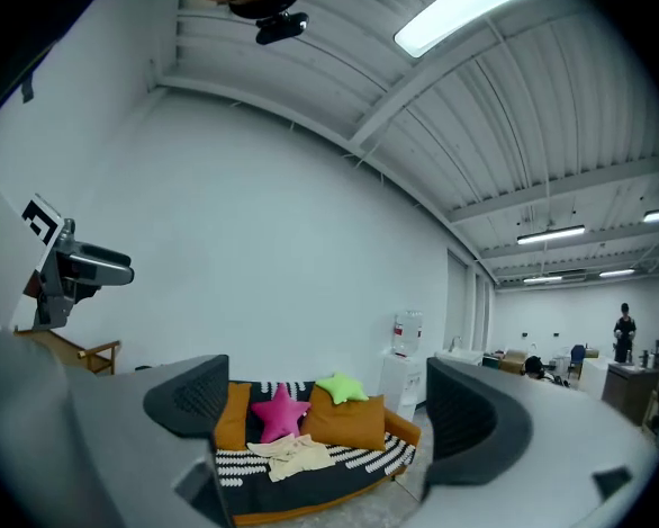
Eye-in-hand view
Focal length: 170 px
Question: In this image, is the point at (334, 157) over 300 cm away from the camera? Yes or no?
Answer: no

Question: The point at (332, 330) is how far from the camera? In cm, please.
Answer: Depth: 135.6 cm.

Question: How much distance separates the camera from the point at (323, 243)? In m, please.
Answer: Close to 1.429 m.

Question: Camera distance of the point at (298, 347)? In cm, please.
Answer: 118.2 cm, roughly.

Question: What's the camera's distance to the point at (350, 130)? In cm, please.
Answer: The point at (350, 130) sits about 150.9 cm away.

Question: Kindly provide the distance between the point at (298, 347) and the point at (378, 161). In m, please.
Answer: Close to 1.976 m.

